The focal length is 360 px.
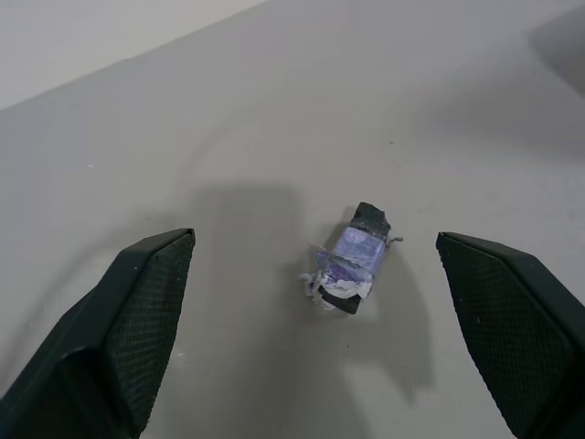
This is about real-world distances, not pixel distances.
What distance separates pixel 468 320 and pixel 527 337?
0.065 feet

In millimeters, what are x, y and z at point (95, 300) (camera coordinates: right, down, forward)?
(-35, 14, 63)

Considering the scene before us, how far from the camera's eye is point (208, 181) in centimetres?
16.2

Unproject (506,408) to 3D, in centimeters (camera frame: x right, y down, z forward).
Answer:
(4.2, 3.7, 7.0)

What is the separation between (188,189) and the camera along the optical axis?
0.161 metres

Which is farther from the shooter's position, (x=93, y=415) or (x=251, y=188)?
(x=251, y=188)

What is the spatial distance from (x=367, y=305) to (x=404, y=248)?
0.084 feet

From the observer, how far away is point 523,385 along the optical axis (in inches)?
2.61

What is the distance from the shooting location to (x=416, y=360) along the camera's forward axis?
108 mm

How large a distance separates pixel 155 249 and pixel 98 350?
1.06 inches

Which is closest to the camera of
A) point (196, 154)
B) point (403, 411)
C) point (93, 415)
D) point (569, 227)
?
point (93, 415)

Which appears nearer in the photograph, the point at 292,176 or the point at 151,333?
the point at 151,333

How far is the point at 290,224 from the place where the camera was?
14.3cm

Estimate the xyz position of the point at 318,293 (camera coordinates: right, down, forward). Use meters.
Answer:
(0.008, 0.023, 0.115)

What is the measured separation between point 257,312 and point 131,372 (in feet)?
0.190

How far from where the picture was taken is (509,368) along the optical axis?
2.77 inches

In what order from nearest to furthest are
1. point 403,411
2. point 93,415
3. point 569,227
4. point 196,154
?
point 93,415
point 403,411
point 569,227
point 196,154

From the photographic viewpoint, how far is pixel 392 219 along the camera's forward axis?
0.448 feet

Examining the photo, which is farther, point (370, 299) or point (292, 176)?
point (292, 176)

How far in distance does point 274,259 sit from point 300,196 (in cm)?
3.2

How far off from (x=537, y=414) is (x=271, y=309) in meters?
0.076

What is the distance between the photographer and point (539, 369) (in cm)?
6.3

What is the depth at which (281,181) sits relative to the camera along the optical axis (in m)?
0.157
